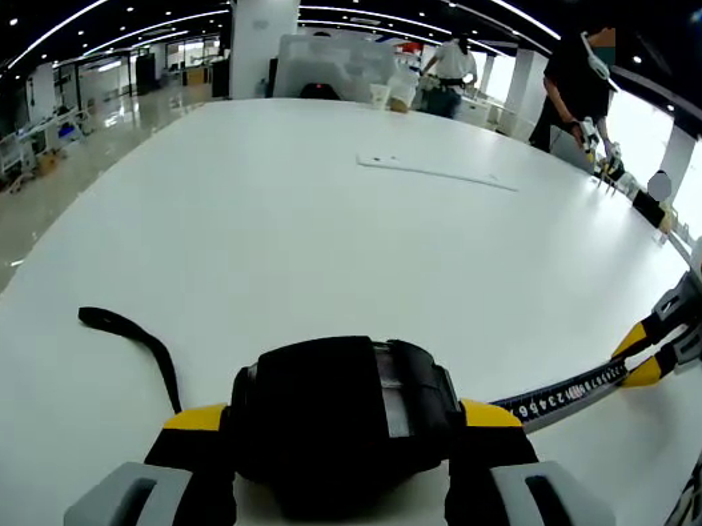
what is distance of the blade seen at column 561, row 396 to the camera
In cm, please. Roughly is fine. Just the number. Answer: 15
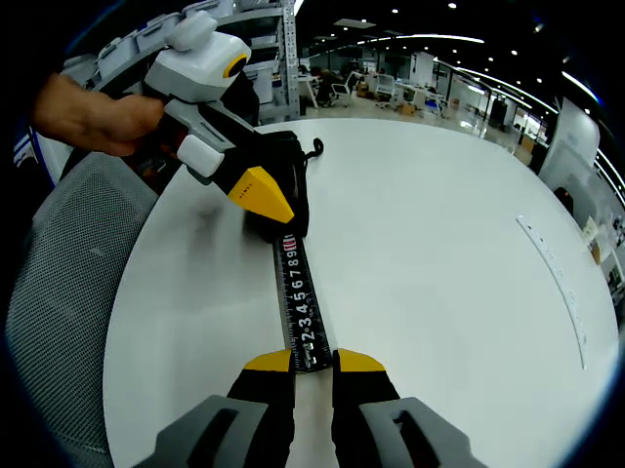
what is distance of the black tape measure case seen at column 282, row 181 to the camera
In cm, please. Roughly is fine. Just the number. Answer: 16
